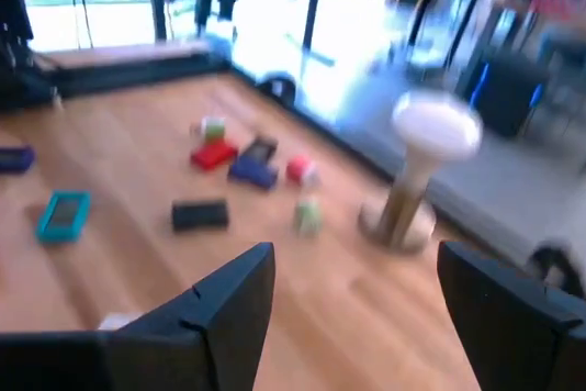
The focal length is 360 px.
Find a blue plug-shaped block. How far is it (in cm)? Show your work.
Pixel: (250, 170)
Opposite edges: (231, 165), (275, 179)
Span in the image = √((275 − 231)² + (179 − 165)²) = 46 px
Actual span ≈ 6.4 cm
Depth = focal length × actual span / span in the image = 360 × 6.4 / 46 = 50.1 cm
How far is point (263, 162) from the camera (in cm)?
52.1
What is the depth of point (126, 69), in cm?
63.7
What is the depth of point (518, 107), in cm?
267.4
